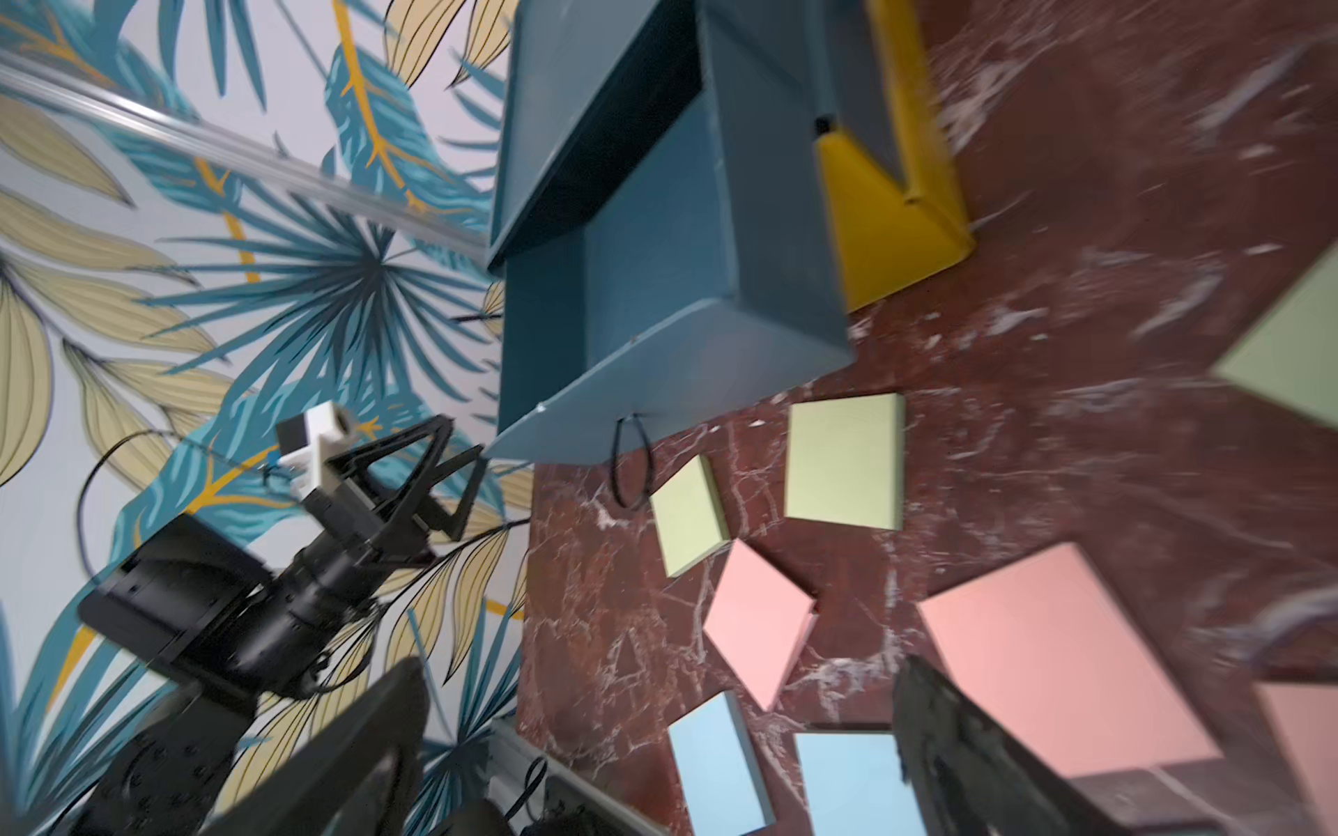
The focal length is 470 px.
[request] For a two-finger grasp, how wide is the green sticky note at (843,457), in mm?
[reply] 79 millimetres
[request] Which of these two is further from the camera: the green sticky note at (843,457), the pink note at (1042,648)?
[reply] the green sticky note
